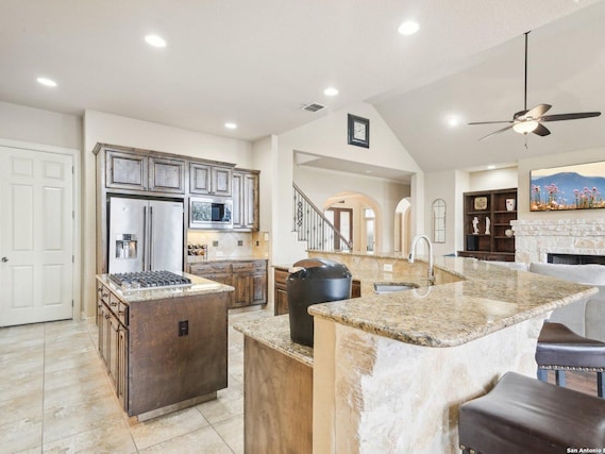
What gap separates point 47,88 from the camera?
13.7 ft

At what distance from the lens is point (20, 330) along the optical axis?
4.65 metres

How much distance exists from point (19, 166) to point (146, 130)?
1627mm

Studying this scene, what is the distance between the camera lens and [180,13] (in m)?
2.66

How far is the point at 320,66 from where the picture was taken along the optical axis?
137 inches

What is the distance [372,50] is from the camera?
313 cm

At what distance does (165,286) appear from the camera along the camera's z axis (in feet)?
8.81

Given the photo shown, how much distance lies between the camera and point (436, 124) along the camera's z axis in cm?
702

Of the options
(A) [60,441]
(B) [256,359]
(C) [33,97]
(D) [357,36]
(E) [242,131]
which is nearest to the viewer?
(B) [256,359]

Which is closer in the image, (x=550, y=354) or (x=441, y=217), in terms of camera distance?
(x=550, y=354)

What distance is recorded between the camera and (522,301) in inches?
46.1

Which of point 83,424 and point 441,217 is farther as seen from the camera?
point 441,217

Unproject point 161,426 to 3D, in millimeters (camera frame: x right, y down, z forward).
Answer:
(-941, 1338, 2397)

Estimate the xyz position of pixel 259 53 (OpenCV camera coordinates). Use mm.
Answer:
(-383, -1584, 3234)

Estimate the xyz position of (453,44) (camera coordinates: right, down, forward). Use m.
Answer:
(1.30, -1.57, 2.95)

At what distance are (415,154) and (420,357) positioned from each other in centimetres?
770

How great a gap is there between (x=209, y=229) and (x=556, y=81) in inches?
227

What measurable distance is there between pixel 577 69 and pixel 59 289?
8008mm

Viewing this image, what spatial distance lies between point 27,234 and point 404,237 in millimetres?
9667

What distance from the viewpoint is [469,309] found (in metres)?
1.05

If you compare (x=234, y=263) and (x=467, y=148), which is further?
(x=467, y=148)

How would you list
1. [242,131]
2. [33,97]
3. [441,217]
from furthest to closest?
[441,217] → [242,131] → [33,97]

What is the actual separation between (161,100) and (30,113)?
1963 mm
